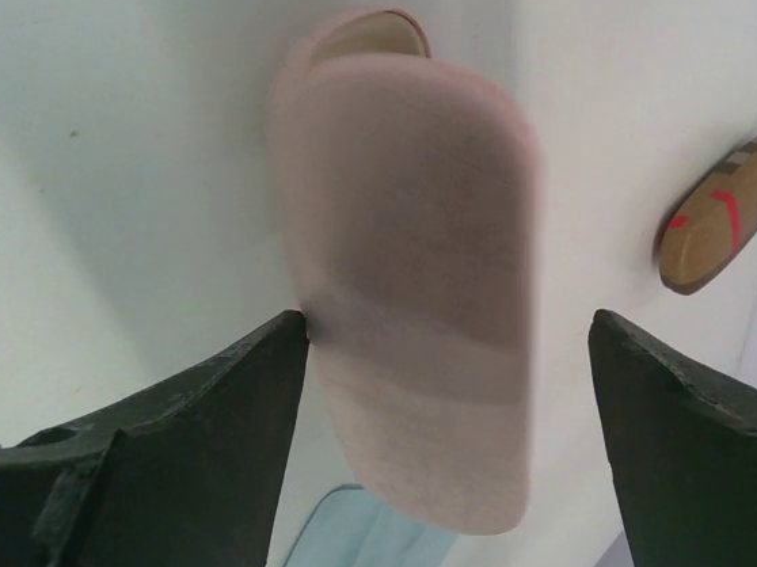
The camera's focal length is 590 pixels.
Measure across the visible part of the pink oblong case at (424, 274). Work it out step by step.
True size ≈ 15.8 cm
Edges: (379, 10), (470, 534)
Size in pixels = √((470 − 379)² + (534 − 10)²) = 532 px
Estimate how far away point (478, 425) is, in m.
0.149
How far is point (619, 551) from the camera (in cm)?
67.5
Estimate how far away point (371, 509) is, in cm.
27.1
